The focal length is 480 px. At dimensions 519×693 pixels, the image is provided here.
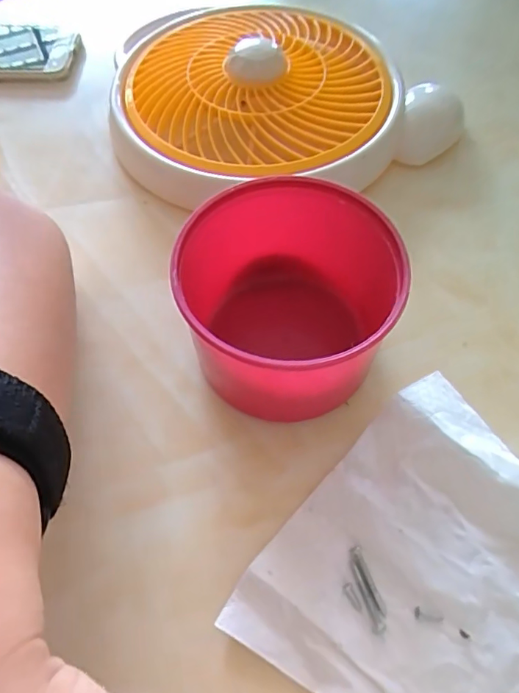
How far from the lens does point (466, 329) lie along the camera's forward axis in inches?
10.63

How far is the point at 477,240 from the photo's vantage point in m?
0.301

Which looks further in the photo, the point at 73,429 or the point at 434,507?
the point at 73,429

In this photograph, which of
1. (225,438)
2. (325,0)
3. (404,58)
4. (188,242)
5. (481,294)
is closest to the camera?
(188,242)

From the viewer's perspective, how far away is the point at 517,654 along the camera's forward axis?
19.4cm

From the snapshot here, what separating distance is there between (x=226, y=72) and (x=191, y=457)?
257mm

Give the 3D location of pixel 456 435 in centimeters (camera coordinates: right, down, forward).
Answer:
(9.3, 4.2, 22.7)

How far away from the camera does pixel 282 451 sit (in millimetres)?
241

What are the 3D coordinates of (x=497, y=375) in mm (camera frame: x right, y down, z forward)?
(128, 16, 259)

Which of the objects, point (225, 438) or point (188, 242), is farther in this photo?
point (225, 438)

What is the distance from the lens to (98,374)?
26.5 cm

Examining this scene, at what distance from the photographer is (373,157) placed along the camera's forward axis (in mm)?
312

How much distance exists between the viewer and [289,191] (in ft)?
0.767

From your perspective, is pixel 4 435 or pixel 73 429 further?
pixel 73 429

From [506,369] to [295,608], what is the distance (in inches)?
6.46

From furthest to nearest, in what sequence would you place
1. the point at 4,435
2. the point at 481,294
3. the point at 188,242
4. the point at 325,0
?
the point at 325,0 → the point at 481,294 → the point at 188,242 → the point at 4,435

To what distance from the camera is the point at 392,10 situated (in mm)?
489

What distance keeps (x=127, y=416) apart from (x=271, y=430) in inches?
3.00

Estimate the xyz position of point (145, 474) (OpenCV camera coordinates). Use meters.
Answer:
(-0.056, 0.063, 0.237)

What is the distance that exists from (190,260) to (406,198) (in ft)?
0.531

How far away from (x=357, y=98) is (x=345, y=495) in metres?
0.254

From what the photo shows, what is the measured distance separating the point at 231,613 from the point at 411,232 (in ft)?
0.764

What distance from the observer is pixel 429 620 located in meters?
0.202
